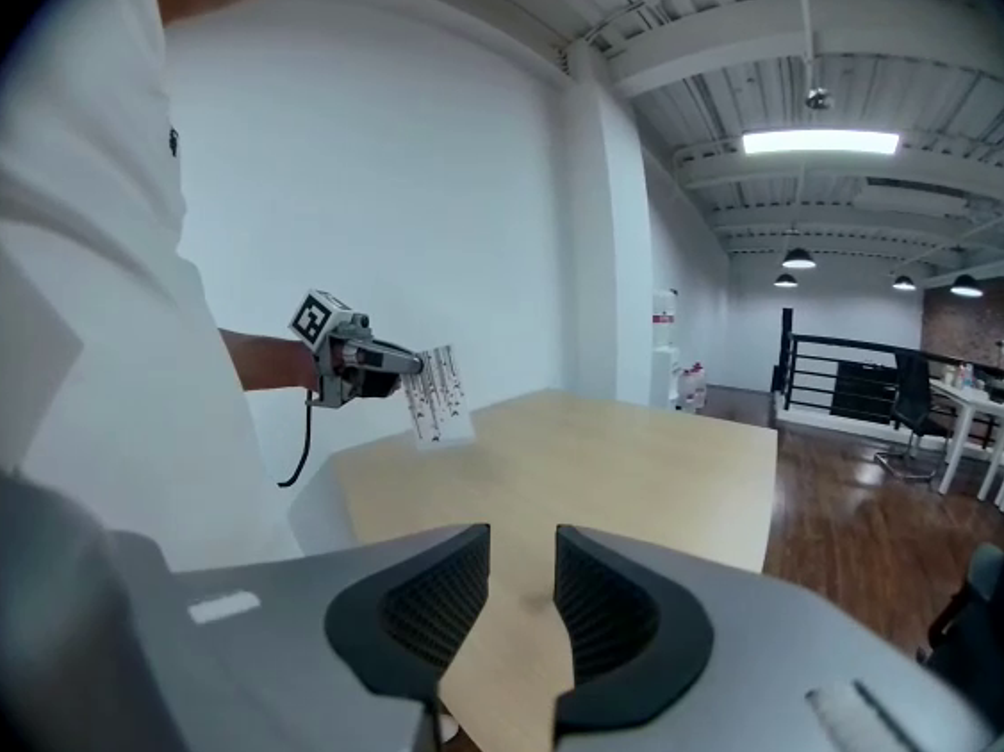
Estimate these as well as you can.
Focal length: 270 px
[request] Depth estimate for the card at <437, 403>, please. In cm, please.
[reply] 35.0 cm.
[request] Estimate the actual length of the card at <437, 403>. In cm, please.
[reply] 12.5 cm.
